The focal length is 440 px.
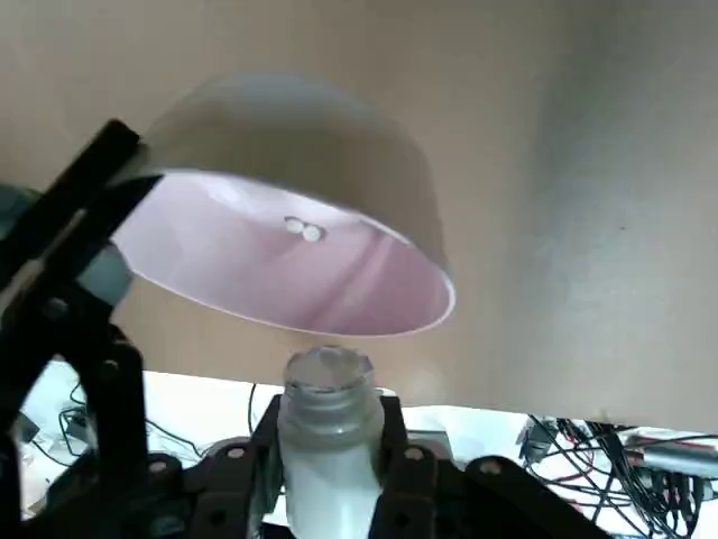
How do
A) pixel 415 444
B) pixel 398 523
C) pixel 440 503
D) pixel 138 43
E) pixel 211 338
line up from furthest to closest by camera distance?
pixel 211 338, pixel 138 43, pixel 415 444, pixel 440 503, pixel 398 523

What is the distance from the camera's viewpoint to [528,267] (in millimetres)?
386

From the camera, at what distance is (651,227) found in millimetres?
337

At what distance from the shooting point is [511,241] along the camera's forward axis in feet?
1.22

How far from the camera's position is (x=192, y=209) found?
0.17m

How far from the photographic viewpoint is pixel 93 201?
0.317 feet

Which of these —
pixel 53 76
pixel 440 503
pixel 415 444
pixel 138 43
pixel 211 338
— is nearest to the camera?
pixel 440 503

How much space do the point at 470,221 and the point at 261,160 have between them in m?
0.30

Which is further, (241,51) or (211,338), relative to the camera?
(211,338)

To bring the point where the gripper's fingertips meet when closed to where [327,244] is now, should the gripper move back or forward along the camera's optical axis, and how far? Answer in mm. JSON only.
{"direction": "forward", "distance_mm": 39}

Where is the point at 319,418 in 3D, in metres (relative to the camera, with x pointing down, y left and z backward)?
(0.039, 0.011, -0.118)

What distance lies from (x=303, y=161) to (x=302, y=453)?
0.08 m

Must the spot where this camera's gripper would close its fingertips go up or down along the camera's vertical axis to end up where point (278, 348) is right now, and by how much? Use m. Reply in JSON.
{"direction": "down", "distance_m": 0.041}

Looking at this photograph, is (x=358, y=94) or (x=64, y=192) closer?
(x=64, y=192)

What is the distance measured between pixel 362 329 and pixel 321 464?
0.08 metres

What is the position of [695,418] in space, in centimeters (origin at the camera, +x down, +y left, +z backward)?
(16.2, -38.0, -49.0)

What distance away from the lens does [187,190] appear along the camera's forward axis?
0.552 feet

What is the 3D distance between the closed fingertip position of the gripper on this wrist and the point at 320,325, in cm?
4.8

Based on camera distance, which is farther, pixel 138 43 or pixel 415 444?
pixel 138 43

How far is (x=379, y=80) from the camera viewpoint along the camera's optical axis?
0.976 feet

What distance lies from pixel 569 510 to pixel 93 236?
11.8 cm

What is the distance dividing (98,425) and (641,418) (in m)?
0.58

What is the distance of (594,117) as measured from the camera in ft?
0.95

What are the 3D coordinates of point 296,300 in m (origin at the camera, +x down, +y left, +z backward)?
(0.011, 0.029, -0.196)

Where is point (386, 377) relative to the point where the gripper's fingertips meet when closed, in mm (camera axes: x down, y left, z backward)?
(77, -40, -391)

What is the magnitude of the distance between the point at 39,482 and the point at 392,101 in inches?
51.26

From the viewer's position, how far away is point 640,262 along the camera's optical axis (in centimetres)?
36.1
